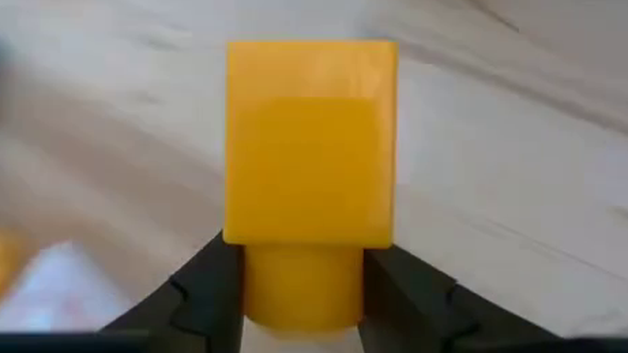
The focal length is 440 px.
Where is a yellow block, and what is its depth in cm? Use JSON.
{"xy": [311, 181], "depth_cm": 8.3}
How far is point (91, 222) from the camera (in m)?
0.198
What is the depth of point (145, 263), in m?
0.189
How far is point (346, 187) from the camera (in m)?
0.083
